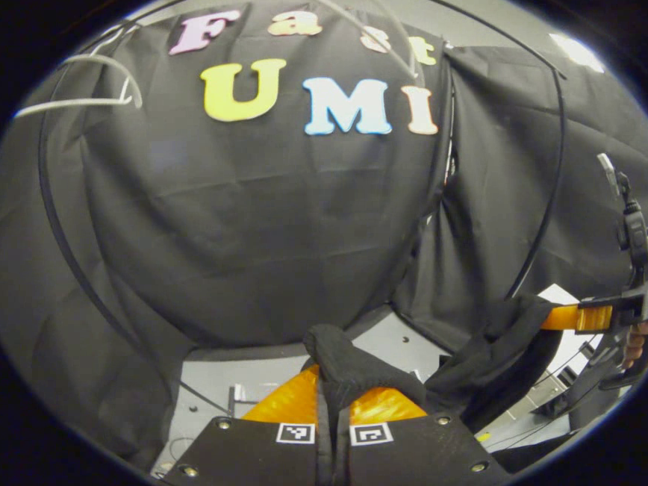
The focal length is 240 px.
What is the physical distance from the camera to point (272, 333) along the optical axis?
45.20 inches

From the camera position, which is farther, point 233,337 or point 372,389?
point 233,337

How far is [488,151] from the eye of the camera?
0.94m

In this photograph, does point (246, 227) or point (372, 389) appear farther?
point (246, 227)

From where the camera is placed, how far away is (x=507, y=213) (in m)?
0.93

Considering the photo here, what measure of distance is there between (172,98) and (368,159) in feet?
3.00

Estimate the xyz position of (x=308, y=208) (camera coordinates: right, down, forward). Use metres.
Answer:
(-0.065, -0.166, 1.000)

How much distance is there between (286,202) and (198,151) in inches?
17.02

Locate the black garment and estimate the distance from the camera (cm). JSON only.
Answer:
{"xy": [360, 374], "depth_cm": 9.4}

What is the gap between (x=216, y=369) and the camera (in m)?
0.93

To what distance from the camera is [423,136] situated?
1059 millimetres

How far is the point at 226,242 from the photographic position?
2.994ft

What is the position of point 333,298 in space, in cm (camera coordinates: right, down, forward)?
(4.8, 32.5, 120.2)

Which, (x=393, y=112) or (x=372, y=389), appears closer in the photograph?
(x=372, y=389)

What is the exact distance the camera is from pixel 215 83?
66.6 cm

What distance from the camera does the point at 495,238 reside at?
997 mm

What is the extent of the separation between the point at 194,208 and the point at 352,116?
2.612 feet

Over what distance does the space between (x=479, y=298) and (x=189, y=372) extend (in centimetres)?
160.6
